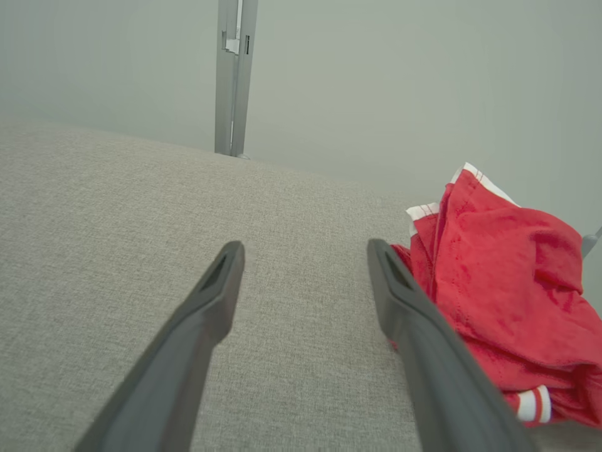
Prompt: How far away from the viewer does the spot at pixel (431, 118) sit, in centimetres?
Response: approximately 68.2 centimetres

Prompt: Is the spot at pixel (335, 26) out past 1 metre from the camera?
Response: no

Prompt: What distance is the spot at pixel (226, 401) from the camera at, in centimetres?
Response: approximately 17.7 centimetres

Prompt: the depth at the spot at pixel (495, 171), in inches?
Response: approximately 28.5 inches

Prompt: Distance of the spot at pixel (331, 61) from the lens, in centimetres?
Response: approximately 64.4 centimetres

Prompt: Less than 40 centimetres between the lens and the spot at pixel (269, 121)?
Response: no

